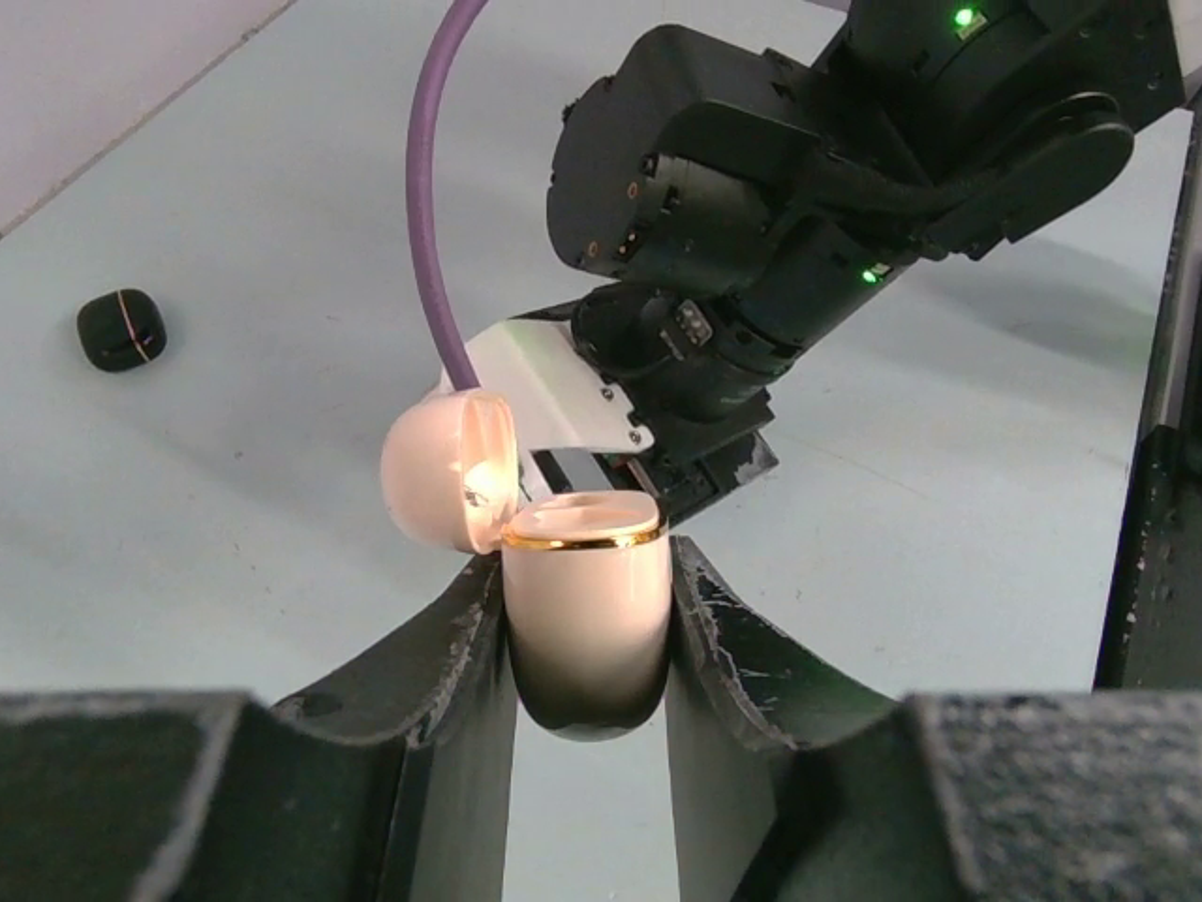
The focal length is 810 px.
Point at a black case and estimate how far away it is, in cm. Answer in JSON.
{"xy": [121, 329], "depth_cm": 46.7}
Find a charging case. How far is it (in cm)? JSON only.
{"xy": [585, 602], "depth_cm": 9.9}
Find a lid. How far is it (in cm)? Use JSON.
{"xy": [449, 472], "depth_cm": 10.2}
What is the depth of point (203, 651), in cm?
39.2
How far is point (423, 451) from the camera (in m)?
0.10
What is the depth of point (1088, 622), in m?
0.41
